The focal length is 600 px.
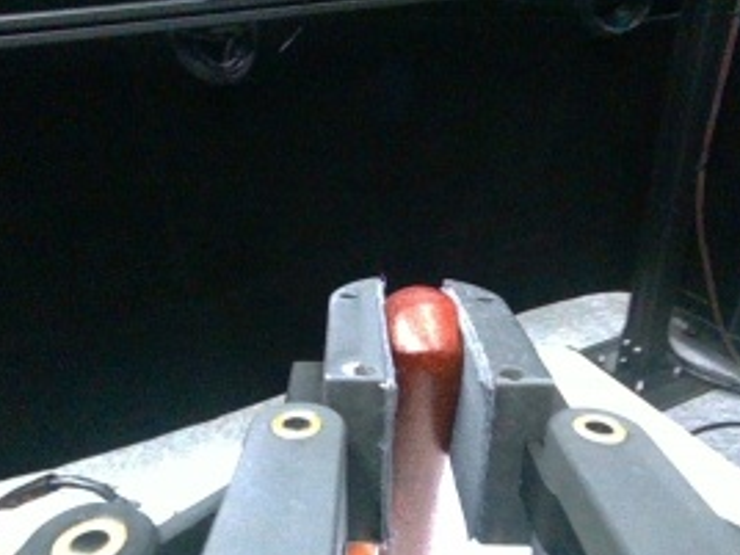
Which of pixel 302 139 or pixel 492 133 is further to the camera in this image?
pixel 492 133

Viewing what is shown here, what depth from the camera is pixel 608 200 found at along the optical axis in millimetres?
1444

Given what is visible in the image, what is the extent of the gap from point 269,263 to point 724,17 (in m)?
1.043

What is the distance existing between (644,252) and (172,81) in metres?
1.180

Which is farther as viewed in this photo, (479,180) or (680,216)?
(680,216)

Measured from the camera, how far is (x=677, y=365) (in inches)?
64.17

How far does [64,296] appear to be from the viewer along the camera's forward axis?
996 millimetres

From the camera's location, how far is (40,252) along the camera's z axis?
95.2 cm

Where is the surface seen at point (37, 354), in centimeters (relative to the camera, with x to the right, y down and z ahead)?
(-57.5, 13.4, 101.6)

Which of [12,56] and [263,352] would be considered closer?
[12,56]

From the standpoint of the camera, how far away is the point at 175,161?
3.219 ft

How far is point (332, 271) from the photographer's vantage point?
1.195m

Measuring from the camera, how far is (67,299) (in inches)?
39.37

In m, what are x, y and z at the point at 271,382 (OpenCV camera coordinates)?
(-0.204, 0.218, 1.240)

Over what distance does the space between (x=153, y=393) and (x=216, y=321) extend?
188mm

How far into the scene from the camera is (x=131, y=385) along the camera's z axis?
3.646 ft

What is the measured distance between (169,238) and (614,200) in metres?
1.026
